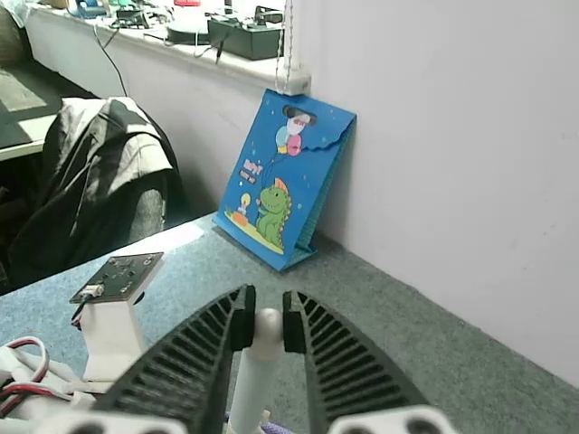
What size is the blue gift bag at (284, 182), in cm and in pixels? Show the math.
Real size ≈ 26.5 cm
Edge pixels: (257, 255), (315, 99)
Size in pixels = √((315 − 257)² + (255 − 99)²) = 166 px
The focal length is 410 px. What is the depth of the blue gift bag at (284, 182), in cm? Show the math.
Distance = focal length × real size / size in pixels = 410 × 26.5 / 166 = 65.5 cm
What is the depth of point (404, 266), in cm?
61.9
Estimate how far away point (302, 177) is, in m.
0.632
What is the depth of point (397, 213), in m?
0.595
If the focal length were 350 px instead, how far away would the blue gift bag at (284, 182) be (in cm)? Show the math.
Distance = focal length × real size / size in pixels = 350 × 26.5 / 166 = 55.9 cm
